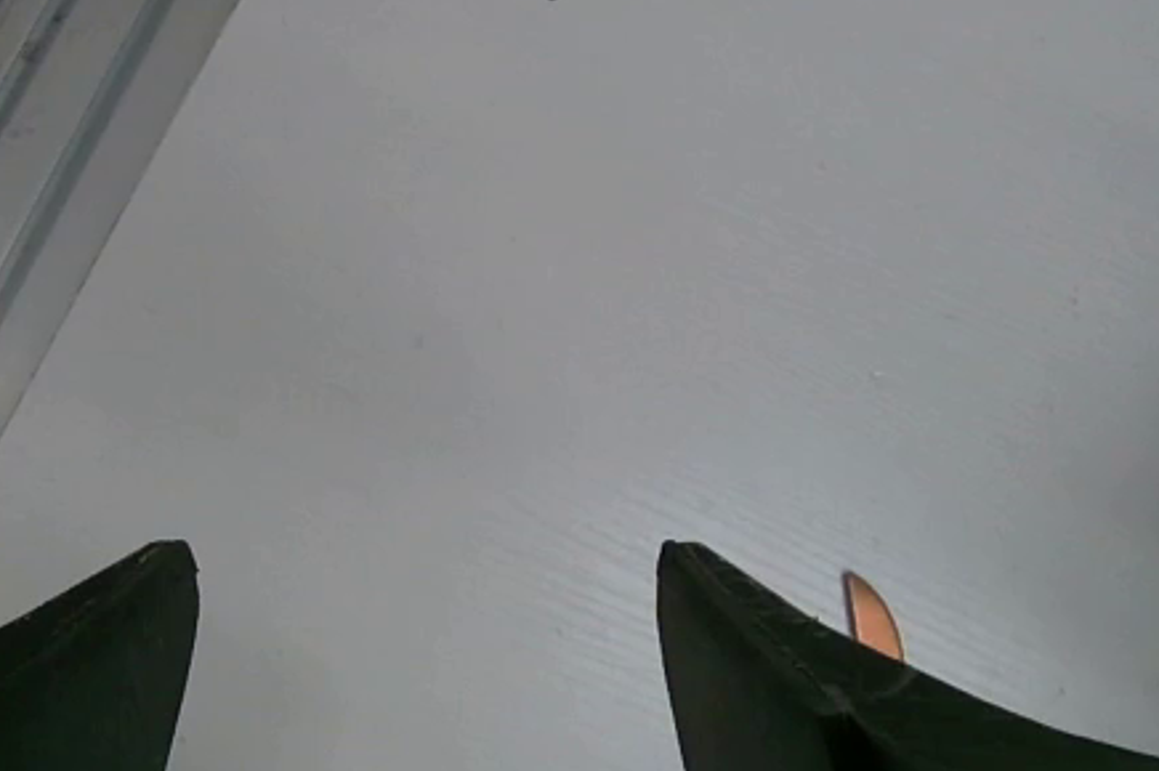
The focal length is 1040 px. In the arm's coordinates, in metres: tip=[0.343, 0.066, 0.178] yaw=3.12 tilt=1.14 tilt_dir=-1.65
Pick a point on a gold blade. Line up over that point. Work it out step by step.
Gold blade: pixel (873, 615)
Going straight down, the gripper lands at: (374, 642)
Error right in the picture ~ 0.158 m
Error up in the picture ~ 0.007 m
Picture right, in the arm's axes = (cos(yaw), sin(yaw)) = (cos(3.12), sin(3.12)) = (-1.000, 0.022)
Picture up, in the arm's axes = (-sin(yaw), cos(yaw)) = (-0.022, -1.000)
Move = error right * picture right + error up * picture up = 0.158 * (-1.000, 0.022) + 0.007 * (-0.022, -1.000) = (-0.158, -0.004) m
Target = tip + move = (0.343, 0.066) + (-0.158, -0.004) = (0.185, 0.062) m
Distance to move = sqrt((-0.158)**2 + (-0.004)**2) = 0.158 m
Lined up already (within 0.02 m)? 0.158 >= 0.02, so no
